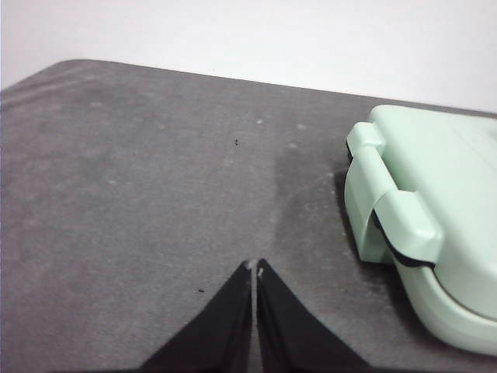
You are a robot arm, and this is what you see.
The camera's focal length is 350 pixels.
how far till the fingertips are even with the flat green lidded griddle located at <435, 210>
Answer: That'd be 10.3 cm.
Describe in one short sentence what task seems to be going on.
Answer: The gripper seems to be approaching a pale green appliance, perhaps to open it.
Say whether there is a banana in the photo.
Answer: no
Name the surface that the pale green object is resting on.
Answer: a dark grey tabletop
